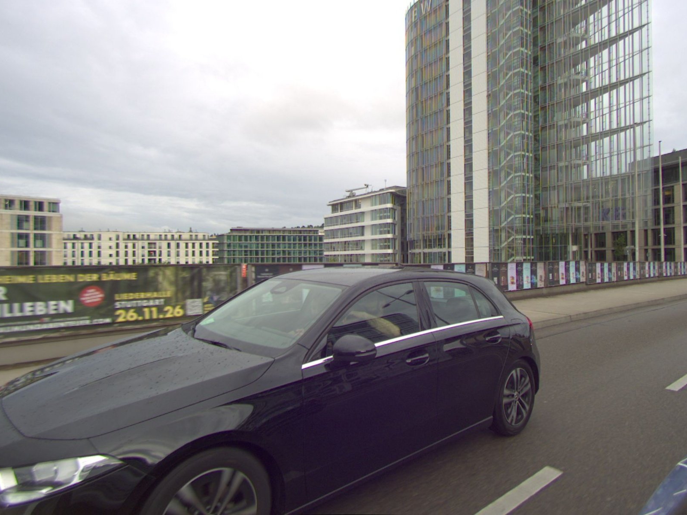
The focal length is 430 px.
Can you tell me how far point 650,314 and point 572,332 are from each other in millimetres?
4402

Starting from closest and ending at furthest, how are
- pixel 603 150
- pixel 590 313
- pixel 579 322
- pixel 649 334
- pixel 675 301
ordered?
pixel 649 334 < pixel 579 322 < pixel 590 313 < pixel 675 301 < pixel 603 150

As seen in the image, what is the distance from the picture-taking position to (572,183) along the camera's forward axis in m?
74.6

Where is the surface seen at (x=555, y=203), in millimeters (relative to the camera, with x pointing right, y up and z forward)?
(38652, 9574, 77137)

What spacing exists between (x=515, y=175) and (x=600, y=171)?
14188mm

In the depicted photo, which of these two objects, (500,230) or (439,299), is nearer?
(439,299)

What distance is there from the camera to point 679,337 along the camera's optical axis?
26.4ft

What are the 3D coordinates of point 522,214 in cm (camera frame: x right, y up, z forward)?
(3195, 744, 7569)

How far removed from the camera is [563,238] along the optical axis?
76.8 meters

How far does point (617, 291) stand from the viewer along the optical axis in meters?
16.6

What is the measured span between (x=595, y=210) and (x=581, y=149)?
11.1 meters

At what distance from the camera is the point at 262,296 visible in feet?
12.4

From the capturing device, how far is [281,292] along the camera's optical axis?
383cm

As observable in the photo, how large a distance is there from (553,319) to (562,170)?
76.4 meters

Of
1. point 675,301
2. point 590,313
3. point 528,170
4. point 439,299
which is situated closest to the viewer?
point 439,299

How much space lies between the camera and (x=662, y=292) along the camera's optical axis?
16273 mm

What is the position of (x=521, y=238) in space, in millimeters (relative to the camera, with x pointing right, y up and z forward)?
(29022, 2987, 69099)

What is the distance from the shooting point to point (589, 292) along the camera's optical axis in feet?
52.6

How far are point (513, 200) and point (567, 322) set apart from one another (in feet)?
244

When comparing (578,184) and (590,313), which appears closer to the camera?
(590,313)

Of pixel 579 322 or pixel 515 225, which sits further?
pixel 515 225

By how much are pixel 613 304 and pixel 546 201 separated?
73758mm

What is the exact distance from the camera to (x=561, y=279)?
51.7ft
